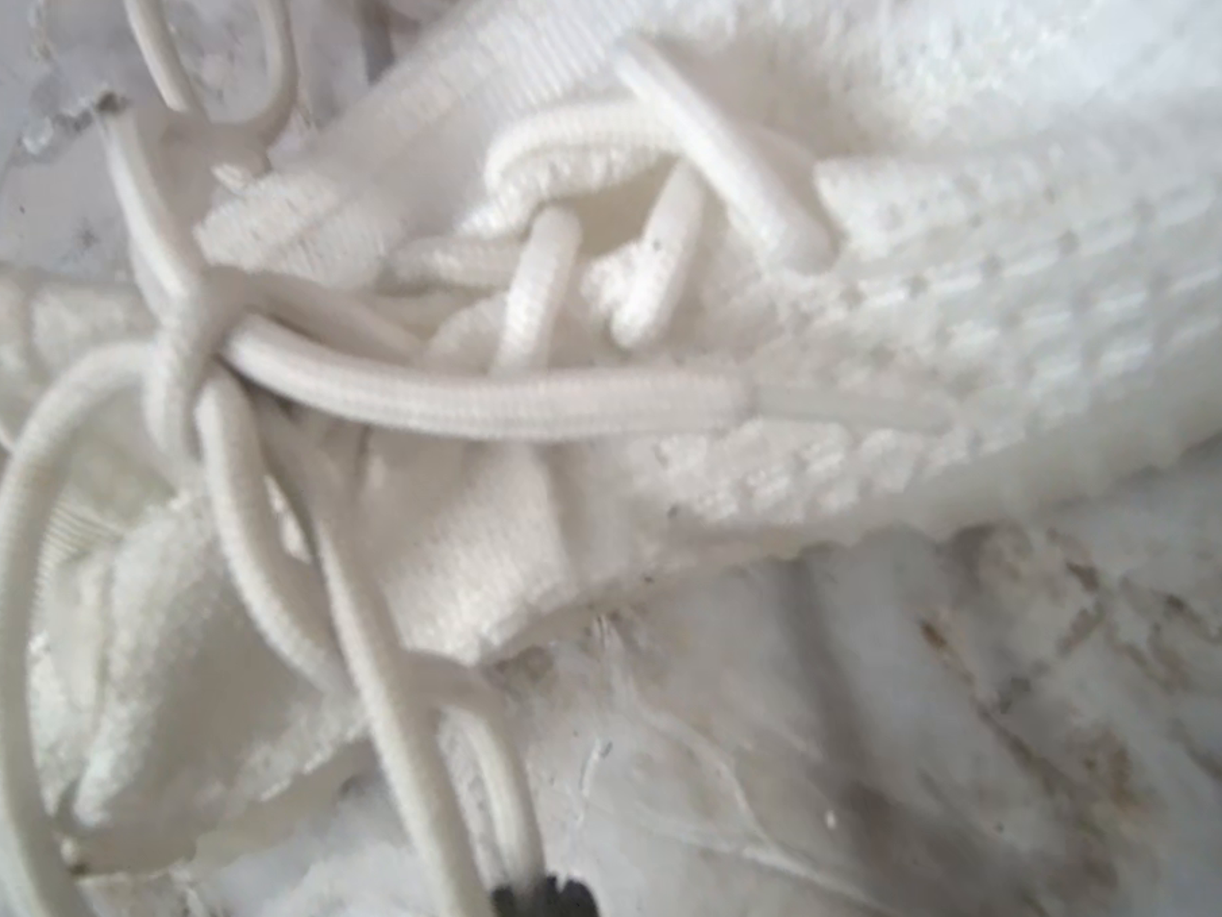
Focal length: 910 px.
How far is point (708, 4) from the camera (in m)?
0.095
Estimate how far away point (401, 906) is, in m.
0.150
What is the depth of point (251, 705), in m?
0.099
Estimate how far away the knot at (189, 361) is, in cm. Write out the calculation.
Actual span ≈ 1.6 cm
Edges: (157, 445), (226, 268)
Span in pixels = √((226 − 157)² + (445 − 268)²) = 190 px
Distance = focal length × actual span / span in pixels = 910 × 1.6 / 190 = 7.7 cm
